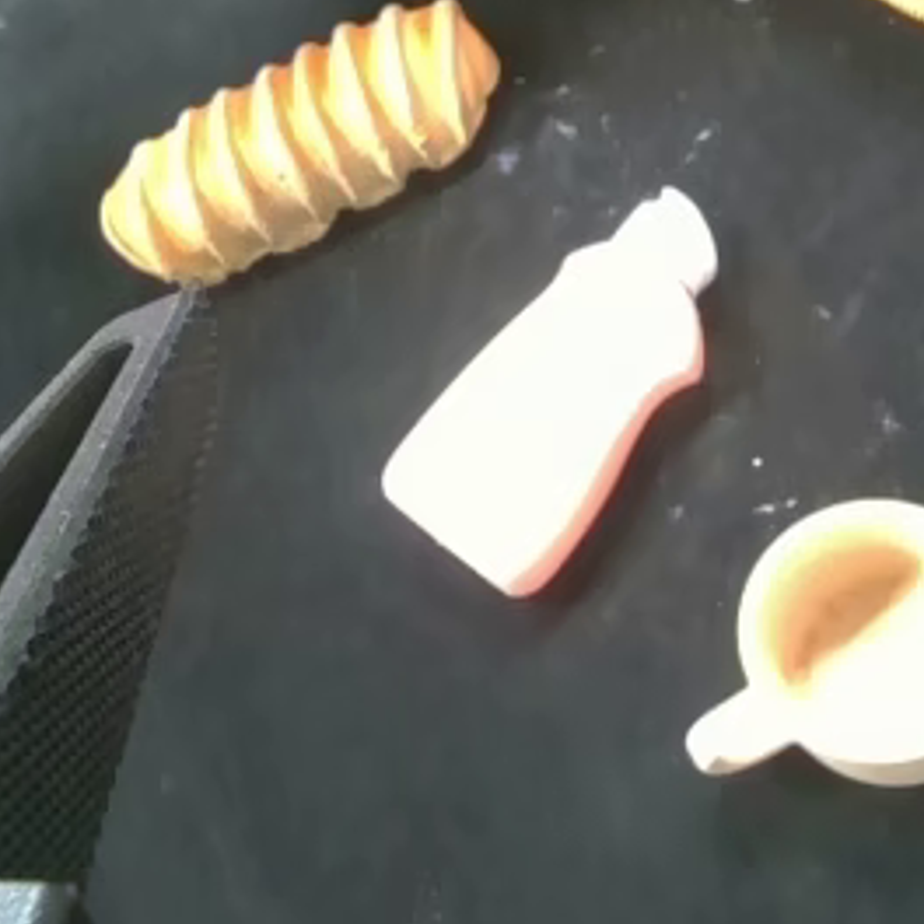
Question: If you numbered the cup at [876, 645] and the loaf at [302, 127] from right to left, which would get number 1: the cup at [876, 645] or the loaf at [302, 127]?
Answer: The cup

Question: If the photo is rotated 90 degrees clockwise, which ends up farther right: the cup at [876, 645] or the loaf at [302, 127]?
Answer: The loaf

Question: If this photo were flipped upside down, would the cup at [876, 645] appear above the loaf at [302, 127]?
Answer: Yes

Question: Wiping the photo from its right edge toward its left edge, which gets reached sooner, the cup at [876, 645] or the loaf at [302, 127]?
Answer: The cup

